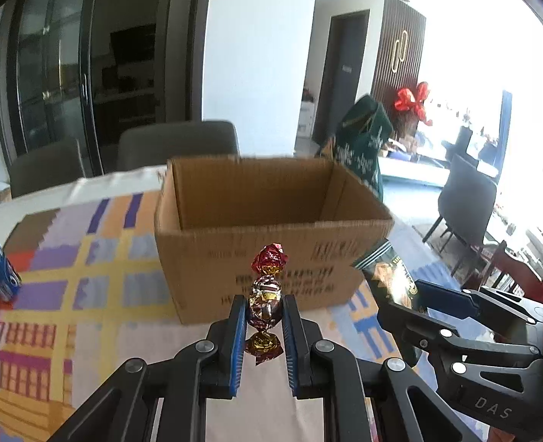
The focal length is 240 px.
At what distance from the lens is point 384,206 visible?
0.787ft

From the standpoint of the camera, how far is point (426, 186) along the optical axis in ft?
9.23

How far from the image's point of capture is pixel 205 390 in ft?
0.20

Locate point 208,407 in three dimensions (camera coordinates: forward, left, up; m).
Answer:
(0.178, 0.064, -0.188)

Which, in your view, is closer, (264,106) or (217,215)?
(217,215)

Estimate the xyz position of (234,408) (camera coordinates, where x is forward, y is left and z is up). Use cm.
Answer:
(18.2, 3.6, -19.0)

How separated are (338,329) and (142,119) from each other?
3393 mm

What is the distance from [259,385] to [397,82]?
2887 mm

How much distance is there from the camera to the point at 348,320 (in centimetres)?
28.8

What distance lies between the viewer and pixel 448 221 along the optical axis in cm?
117.5

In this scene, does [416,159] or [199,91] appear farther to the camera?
[416,159]

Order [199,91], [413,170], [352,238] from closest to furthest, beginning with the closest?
[352,238] → [199,91] → [413,170]

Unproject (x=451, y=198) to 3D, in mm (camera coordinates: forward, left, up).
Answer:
(1123, -1092, 164)

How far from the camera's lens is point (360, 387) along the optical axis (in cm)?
5.4

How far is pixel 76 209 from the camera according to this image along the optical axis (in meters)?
0.42

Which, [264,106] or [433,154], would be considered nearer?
[264,106]

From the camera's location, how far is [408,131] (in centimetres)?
229.9

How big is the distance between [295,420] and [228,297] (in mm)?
153

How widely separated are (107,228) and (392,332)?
475 millimetres

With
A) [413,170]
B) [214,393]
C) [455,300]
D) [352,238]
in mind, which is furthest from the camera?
[413,170]

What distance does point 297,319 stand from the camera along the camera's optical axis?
0.10 m

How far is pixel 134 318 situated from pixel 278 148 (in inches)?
55.60

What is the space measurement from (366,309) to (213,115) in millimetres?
1288
